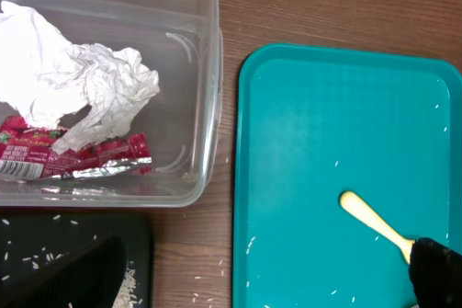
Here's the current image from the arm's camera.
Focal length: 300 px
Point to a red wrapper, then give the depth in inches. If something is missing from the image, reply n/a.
<66, 156>, 10.5 in
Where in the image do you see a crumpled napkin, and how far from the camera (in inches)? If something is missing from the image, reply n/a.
<66, 74>, 10.6 in
